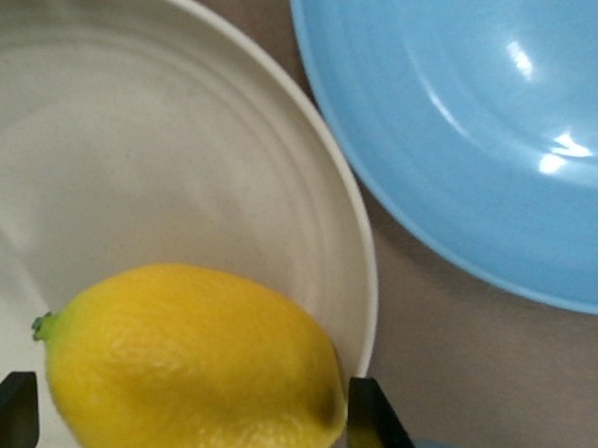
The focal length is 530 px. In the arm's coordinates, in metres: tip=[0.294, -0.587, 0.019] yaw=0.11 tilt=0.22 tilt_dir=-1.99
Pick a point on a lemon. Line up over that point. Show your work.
Lemon: pixel (199, 384)
Going straight down, the gripper lands at: (194, 401)
Offset right in the image ~ 0.007 m
Offset up in the image ~ 0.025 m
Image right, in the arm's axes = (cos(yaw), sin(yaw)) = (cos(0.11), sin(0.11)) = (0.994, 0.110)
Image up, in the arm's axes = (-sin(yaw), cos(yaw)) = (-0.110, 0.994)
Move = offset right * image right + offset up * image up = 0.007 * (0.994, 0.110) + 0.025 * (-0.110, 0.994) = (0.004, 0.026) m
New position = tip + move = (0.294, -0.587) + (0.004, 0.026) = (0.298, -0.561) m
Length of the move = sqrt(0.004**2 + 0.026**2) = 0.026 m
Lined up to begin with (within 0.02 m)? 0.026 >= 0.02, so no
